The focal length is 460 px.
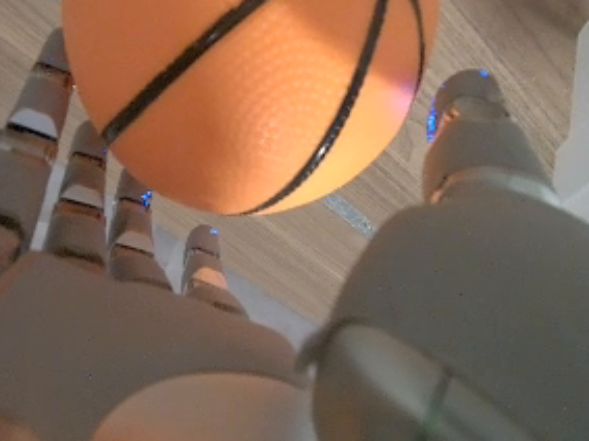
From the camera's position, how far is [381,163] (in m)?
0.307

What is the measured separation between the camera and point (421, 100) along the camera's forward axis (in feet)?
0.816

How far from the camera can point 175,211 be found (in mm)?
485

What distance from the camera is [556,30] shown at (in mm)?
198

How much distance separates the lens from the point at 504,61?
0.711 ft

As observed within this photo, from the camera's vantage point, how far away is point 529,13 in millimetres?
194

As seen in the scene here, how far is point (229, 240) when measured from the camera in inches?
20.06

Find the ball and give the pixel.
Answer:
(252, 7)

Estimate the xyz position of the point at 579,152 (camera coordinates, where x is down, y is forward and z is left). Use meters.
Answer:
(-0.020, 0.156, -0.082)

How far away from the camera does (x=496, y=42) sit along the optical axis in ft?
0.687

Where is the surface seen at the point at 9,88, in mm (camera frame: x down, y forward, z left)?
(-103, 346, 242)
